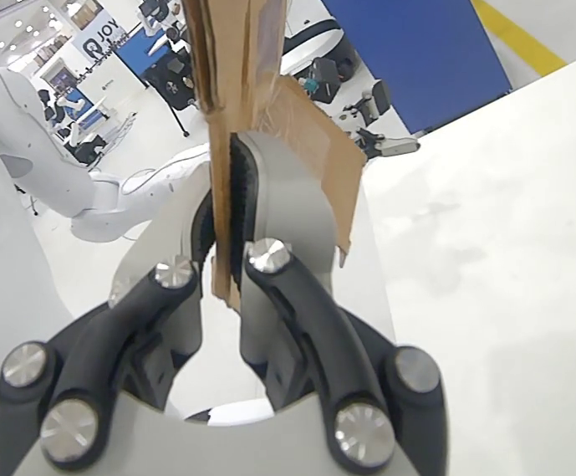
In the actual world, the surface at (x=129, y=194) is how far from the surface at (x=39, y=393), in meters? Approx. 0.59 metres.
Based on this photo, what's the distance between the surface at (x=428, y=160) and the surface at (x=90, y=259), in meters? Approx. 3.06 metres.
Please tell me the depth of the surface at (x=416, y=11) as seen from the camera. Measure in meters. Approx. 1.36 metres.
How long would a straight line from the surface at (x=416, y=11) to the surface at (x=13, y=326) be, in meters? Approx. 1.50 metres.
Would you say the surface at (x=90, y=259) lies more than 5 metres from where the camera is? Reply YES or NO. NO.
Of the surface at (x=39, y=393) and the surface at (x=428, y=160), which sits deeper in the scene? The surface at (x=428, y=160).
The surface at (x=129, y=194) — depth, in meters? Approx. 0.61 metres.
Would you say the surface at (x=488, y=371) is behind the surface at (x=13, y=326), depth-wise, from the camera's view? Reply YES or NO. YES.
